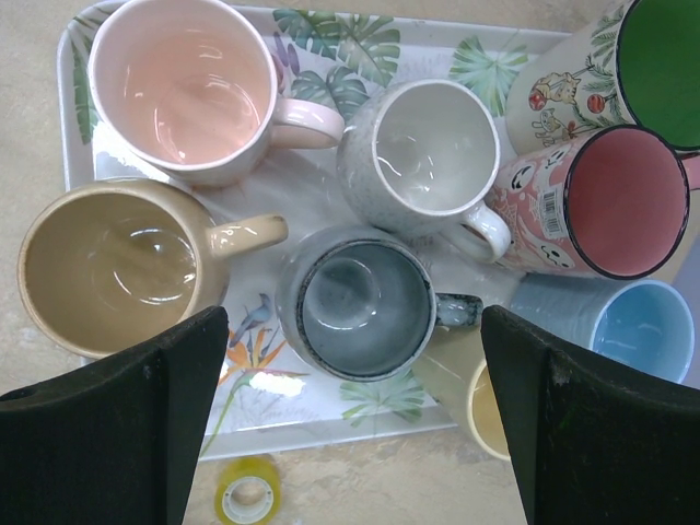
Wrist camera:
Distance between the leaf-patterned tray @ x=328, y=410 and the slate cup @ x=366, y=304 please
Report lengths in meters. Leave out the unit. 0.088
Measure how far the yellow tape roll @ x=244, y=496 and point x=560, y=455 are from each other. Report lengths in meters. Leave out the unit. 0.292
From the camera, how far is the yellow tape roll @ x=244, y=496 (meters)? Leave out the unit. 0.320
